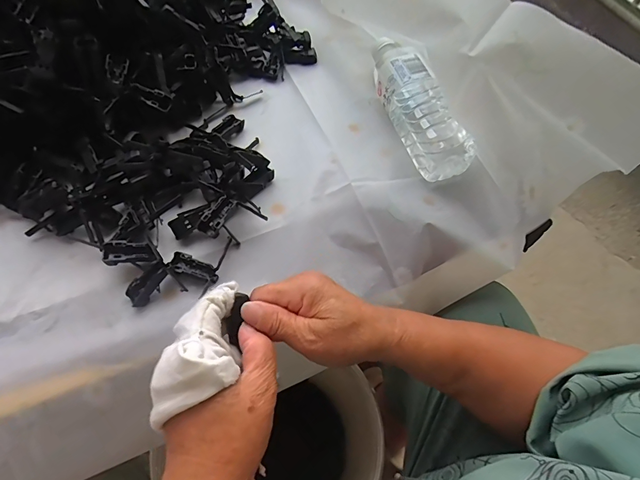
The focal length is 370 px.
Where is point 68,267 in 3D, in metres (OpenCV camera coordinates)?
(-0.252, 0.027, 0.370)

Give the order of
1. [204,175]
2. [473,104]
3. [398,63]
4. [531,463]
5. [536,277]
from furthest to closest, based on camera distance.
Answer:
[536,277] > [398,63] > [204,175] > [473,104] > [531,463]

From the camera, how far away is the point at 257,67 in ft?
1.629

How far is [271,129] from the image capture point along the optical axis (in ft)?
1.508

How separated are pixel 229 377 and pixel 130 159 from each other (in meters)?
0.269

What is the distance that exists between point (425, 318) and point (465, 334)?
0.034 meters

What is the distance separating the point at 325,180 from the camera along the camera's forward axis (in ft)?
1.290

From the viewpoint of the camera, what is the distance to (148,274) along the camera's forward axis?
340mm

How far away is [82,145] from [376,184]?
0.319 metres

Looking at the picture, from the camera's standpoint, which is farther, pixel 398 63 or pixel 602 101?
pixel 398 63

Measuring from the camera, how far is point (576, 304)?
0.908 m

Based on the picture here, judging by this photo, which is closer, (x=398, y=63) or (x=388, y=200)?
(x=388, y=200)

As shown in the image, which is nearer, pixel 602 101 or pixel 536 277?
pixel 602 101

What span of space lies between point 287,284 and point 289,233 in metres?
0.112

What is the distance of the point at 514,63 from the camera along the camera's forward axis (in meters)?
0.309

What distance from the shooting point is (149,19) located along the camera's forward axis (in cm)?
40.2

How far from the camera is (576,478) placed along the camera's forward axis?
0.710 ft

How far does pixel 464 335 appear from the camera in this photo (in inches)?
11.85

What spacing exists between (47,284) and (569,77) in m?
0.552

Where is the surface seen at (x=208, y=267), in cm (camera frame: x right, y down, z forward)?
(-10.9, 2.6, 36.0)

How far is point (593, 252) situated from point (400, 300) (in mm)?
889

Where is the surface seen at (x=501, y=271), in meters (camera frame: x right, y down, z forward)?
(0.179, 0.031, 0.364)

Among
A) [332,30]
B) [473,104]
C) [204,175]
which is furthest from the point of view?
[332,30]
